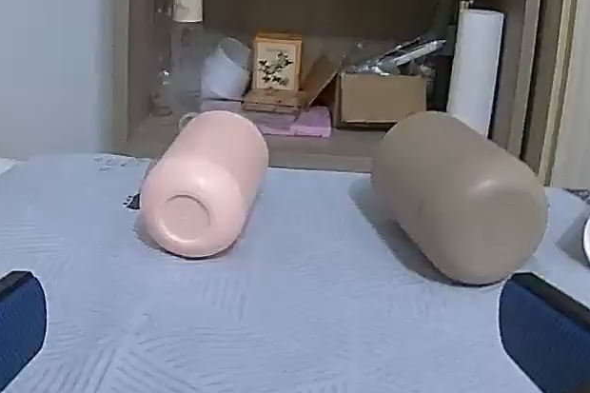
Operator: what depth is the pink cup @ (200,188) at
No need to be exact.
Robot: Estimated at 0.37 meters.
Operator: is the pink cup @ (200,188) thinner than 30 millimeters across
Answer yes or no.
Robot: No
